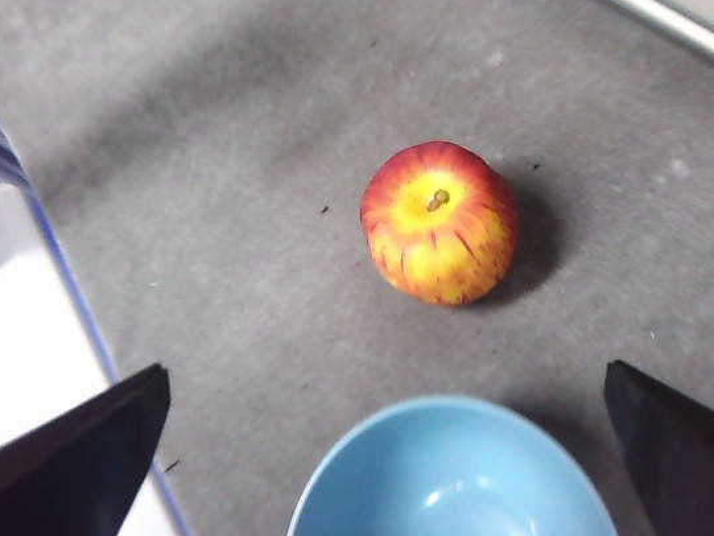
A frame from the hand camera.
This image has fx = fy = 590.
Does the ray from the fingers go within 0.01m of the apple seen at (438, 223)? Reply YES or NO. NO
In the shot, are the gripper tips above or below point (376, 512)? above
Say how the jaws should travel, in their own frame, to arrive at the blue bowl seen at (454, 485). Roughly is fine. 0.03m to the right, 0.12m down, 0.10m forward
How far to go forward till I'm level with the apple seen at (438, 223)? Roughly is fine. 0.14m
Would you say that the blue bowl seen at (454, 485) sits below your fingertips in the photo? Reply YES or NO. YES
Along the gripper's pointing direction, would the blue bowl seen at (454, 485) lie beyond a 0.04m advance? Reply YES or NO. YES
